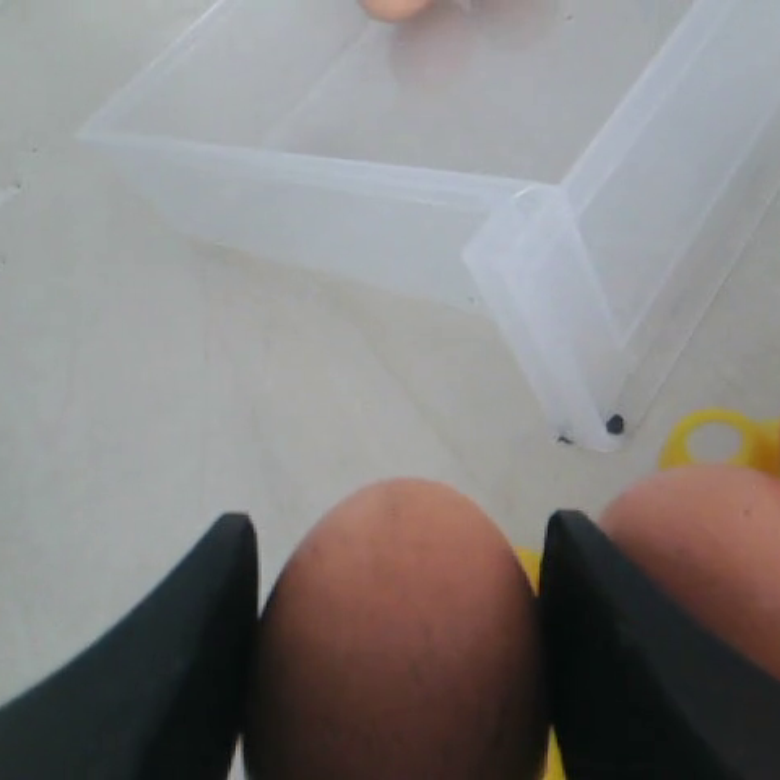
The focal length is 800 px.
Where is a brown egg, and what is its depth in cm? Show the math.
Position in the image: (398, 670)
Edge pixels: (260, 629), (538, 629)
Span in the image = 538 - 260 = 278 px
Actual span ≈ 3.7 cm
Depth = focal length * actual span / span in the image = 800 * 3.7 / 278 = 10.6 cm
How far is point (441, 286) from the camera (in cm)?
25.9
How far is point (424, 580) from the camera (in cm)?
10.4
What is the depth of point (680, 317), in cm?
22.8
